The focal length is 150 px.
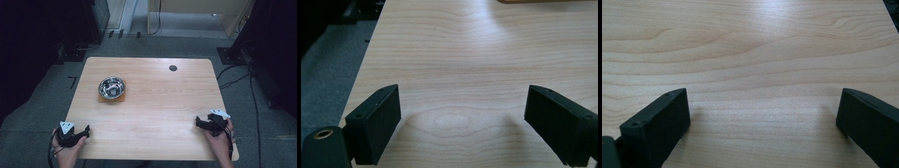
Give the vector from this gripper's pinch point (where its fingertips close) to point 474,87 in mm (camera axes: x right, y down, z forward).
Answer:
(11, -4, 9)

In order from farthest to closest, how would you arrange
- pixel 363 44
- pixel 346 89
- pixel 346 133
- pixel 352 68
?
pixel 363 44 → pixel 352 68 → pixel 346 89 → pixel 346 133

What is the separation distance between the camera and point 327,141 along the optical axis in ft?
0.18

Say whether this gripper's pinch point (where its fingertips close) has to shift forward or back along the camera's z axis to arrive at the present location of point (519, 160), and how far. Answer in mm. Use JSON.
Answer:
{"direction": "back", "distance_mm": 18}

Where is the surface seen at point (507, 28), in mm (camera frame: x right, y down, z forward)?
(61, -59, 159)

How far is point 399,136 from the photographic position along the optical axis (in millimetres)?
105

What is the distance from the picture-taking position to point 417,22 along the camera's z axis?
16.6 cm

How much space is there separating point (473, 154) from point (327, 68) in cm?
119.3

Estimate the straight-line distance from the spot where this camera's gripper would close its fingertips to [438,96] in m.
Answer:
0.02

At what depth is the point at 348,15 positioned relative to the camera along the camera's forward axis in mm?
1249

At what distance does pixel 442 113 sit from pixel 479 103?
0.03 metres

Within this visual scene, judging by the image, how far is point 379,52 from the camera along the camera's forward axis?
0.472 feet

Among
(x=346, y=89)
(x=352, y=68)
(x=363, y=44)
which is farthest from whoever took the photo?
(x=363, y=44)

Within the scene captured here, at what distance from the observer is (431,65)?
5.30 inches

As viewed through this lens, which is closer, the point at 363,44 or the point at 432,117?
the point at 432,117

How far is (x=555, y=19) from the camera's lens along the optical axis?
0.17 meters

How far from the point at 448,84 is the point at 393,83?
0.05m

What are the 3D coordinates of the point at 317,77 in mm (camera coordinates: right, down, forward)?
(-823, -42, 939)

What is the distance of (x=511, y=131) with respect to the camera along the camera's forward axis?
10.5 cm

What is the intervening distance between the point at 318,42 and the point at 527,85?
1.44m

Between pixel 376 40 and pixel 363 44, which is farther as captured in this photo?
pixel 363 44

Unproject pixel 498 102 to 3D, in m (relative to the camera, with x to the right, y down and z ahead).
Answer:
(0.037, 0.014, 0.116)

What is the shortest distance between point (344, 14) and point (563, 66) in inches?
62.80

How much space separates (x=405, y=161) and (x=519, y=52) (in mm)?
131

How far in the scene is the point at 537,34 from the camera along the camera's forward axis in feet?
0.51

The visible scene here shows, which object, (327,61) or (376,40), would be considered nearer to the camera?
(376,40)

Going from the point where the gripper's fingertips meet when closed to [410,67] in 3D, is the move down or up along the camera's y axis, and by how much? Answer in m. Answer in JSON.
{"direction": "up", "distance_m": 0.022}
